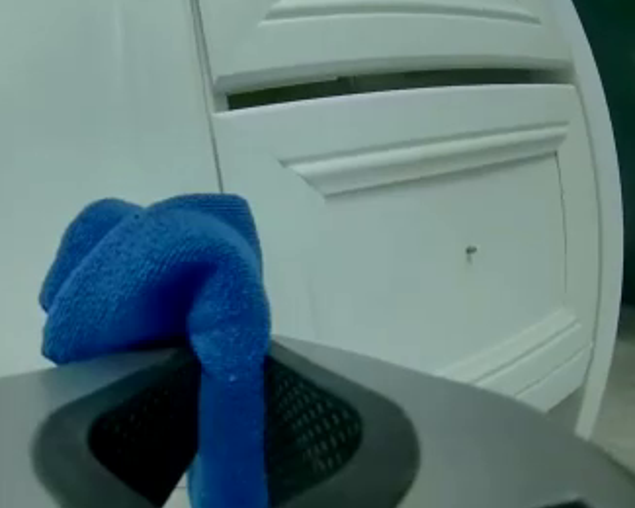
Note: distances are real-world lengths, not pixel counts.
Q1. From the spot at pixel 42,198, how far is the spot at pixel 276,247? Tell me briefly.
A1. My estimate is 13.4 cm.

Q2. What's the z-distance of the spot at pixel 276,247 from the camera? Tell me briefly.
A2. Estimated at 15.4 cm.

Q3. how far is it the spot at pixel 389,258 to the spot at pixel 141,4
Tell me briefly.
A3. Roughly 20.5 cm.

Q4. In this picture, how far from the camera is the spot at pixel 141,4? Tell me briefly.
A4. About 10.5 cm from the camera.

